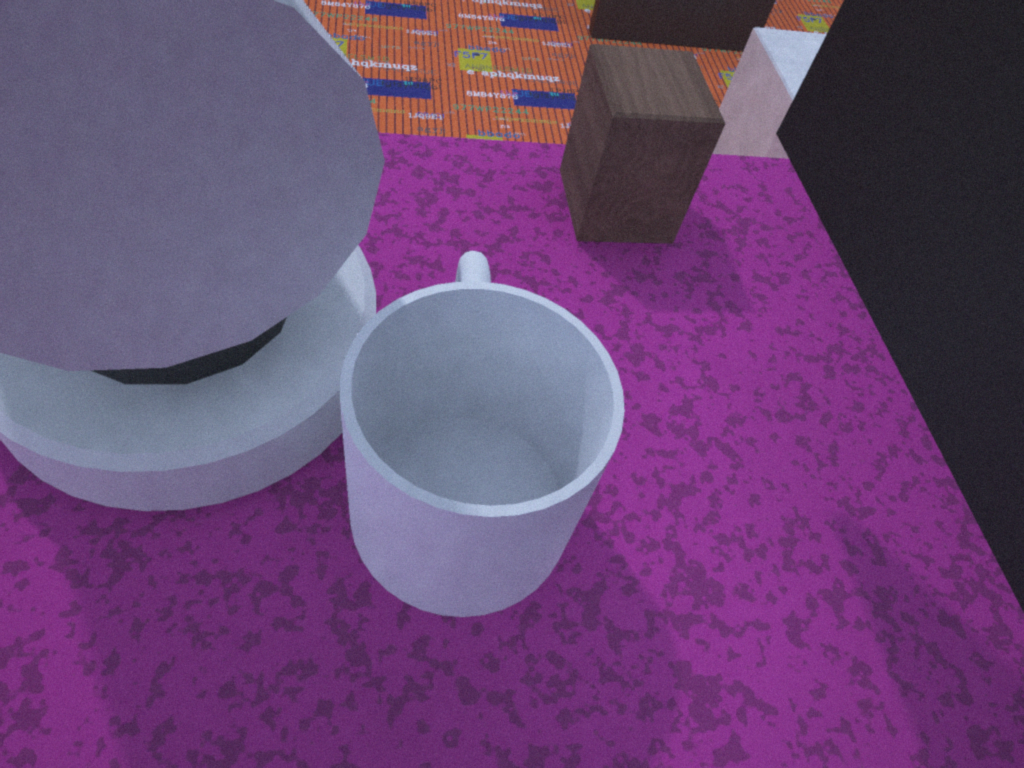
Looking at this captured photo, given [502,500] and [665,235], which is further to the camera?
[665,235]

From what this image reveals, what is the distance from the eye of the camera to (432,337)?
0.233 metres

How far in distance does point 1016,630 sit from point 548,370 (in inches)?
7.83

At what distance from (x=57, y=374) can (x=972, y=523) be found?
0.340 metres

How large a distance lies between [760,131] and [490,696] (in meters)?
1.502

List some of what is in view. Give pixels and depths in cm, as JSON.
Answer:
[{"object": "mug", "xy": [473, 436], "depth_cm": 27.4}]

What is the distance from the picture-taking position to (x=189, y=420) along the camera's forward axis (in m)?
0.226

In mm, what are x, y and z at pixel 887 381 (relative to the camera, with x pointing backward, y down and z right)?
(-328, -1, 171)

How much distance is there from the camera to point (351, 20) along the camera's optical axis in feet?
6.004

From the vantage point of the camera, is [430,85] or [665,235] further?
[430,85]

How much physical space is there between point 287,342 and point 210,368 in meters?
0.027

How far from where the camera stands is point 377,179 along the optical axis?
7.36 inches

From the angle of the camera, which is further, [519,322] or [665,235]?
[665,235]

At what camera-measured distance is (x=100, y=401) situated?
22.6 centimetres

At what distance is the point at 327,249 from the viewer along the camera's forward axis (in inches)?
7.74

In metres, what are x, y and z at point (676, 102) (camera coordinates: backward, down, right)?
(-0.305, -0.119, 0.070)

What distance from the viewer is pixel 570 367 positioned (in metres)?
0.229

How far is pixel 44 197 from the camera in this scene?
145 millimetres
